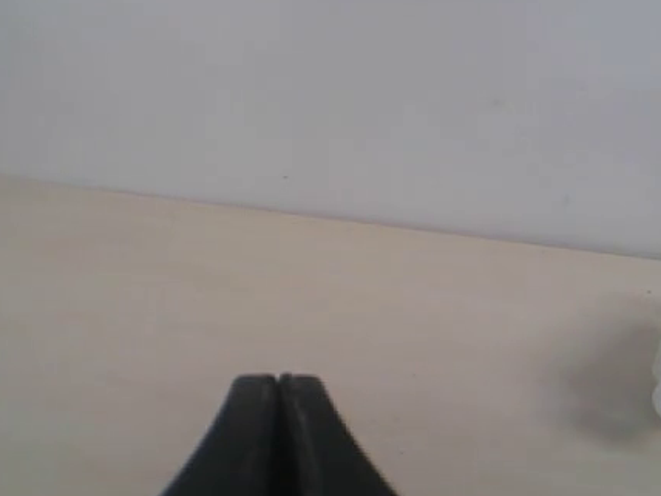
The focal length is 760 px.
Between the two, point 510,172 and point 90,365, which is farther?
point 510,172

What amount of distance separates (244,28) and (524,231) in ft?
0.99

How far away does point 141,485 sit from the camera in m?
0.39

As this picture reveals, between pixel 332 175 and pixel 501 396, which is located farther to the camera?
pixel 332 175

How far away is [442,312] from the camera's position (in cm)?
57.2

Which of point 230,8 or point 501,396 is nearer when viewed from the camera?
point 501,396

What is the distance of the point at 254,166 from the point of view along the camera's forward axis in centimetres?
67.2

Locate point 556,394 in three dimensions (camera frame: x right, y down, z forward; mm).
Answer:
(143, 93, 500)

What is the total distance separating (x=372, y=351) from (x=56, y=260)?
253 millimetres

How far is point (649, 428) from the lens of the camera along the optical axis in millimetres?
481

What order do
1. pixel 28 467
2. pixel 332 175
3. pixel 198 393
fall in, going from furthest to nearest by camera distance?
pixel 332 175 > pixel 198 393 > pixel 28 467

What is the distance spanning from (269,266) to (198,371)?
14.7cm

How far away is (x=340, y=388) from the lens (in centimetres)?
47.8

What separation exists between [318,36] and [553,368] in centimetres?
30.5

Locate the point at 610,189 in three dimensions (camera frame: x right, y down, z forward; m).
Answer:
(0.236, -0.050, 0.665)

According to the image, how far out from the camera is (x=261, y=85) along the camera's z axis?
629mm

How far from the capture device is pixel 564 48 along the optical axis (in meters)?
0.60

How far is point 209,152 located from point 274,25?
5.10 inches

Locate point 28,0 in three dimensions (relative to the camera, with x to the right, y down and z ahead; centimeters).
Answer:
(-24.6, -20.1, 60.2)

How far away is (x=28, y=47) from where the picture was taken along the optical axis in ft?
2.05

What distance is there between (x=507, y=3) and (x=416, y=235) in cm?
20.7

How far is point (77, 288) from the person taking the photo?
21.34 inches

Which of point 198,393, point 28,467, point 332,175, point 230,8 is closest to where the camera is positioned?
point 28,467
